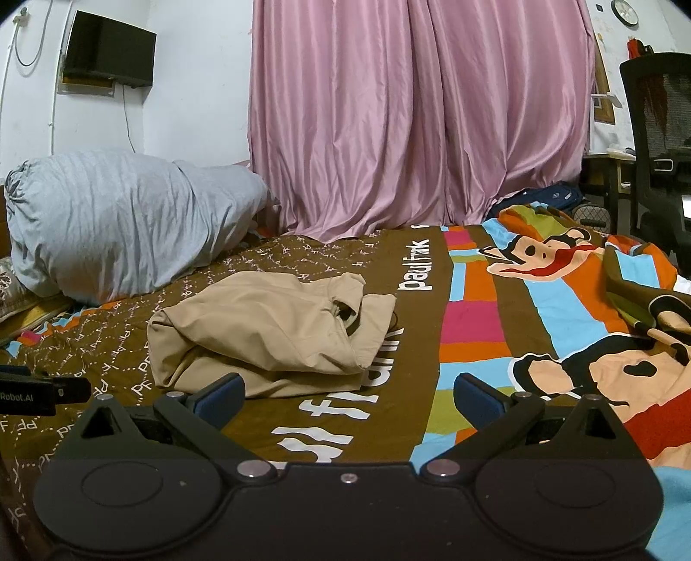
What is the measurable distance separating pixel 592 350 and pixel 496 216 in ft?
3.35

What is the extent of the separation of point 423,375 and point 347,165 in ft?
3.42

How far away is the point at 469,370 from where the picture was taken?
0.34m

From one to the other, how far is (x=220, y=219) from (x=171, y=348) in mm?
771

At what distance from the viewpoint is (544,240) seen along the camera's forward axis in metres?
0.82

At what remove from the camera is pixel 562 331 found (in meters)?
0.38

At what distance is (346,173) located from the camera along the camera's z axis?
3.921 ft

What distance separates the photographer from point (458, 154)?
1289mm

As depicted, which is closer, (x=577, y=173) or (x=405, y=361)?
(x=405, y=361)

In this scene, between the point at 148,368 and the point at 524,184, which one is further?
the point at 524,184

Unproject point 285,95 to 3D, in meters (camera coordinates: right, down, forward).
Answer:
(-0.298, -0.939, 1.260)

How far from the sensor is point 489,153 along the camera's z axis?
49.83 inches

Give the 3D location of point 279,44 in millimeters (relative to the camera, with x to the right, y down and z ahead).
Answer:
(-338, -1215, 1167)

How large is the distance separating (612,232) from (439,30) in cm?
116.3

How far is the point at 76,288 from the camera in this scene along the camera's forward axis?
0.68 meters

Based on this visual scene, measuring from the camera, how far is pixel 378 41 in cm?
106.8

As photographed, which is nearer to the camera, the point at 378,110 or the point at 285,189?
the point at 378,110

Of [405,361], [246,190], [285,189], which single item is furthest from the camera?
[285,189]

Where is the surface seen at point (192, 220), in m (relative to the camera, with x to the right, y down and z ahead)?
(-0.513, -0.253, 0.945)

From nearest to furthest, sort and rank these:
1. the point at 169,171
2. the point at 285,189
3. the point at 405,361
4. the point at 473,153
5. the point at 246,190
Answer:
the point at 405,361 < the point at 169,171 < the point at 246,190 < the point at 473,153 < the point at 285,189

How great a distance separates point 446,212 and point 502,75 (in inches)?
29.37

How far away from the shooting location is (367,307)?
15.73 inches

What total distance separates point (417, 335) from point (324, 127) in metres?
1.16
